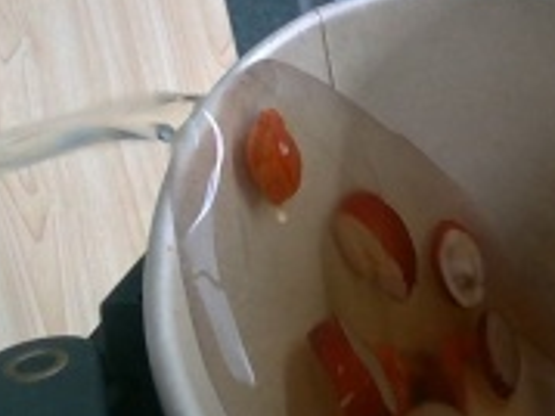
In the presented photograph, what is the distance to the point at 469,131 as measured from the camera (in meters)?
0.112

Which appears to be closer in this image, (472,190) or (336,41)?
(336,41)

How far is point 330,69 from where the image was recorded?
95mm

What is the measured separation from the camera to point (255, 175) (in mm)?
92

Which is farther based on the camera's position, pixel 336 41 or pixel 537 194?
pixel 537 194

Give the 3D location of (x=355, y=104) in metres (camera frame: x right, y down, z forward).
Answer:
(0.012, -0.016, 0.102)

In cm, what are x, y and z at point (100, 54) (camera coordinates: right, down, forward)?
(-10.7, -9.6, 44.6)

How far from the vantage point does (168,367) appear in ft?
0.221

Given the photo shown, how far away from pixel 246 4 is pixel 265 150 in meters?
1.530

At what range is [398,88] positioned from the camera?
10.4cm

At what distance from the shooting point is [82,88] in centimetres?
43.0

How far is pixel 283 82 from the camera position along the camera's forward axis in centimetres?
9.2

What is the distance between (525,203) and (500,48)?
0.032m

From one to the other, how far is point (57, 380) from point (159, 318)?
11mm

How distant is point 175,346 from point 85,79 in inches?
15.36

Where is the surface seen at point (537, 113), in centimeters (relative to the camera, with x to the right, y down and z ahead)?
(4.3, -1.6, 10.5)

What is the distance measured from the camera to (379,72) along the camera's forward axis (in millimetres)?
100

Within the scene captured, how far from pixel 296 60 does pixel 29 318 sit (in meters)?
0.316

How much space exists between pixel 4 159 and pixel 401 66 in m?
0.309

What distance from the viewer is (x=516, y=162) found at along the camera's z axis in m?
0.113
